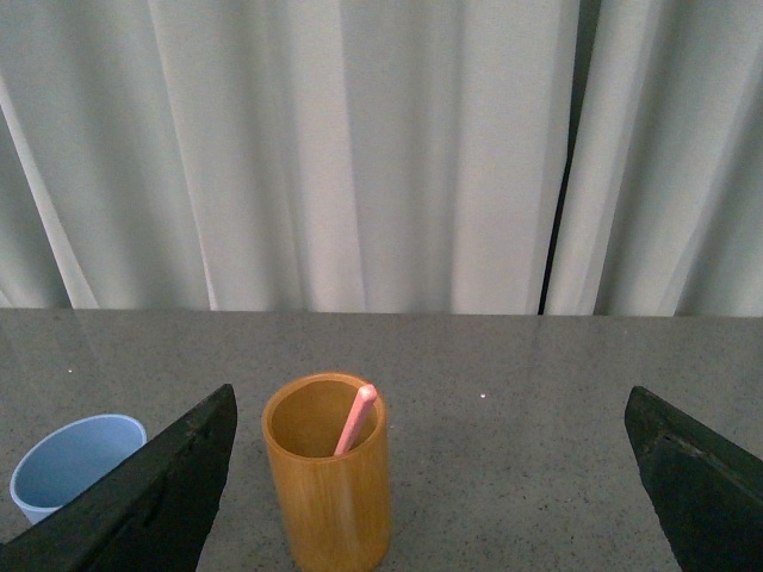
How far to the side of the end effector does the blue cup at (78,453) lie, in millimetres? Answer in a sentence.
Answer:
The TCP must translate sideways to align with the blue cup at (78,453), by 224 millimetres to the left.
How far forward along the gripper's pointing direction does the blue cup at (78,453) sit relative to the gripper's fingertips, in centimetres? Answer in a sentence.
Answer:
Looking down the gripper's axis, the fingertips are behind the blue cup at (78,453) by 15.4 centimetres.
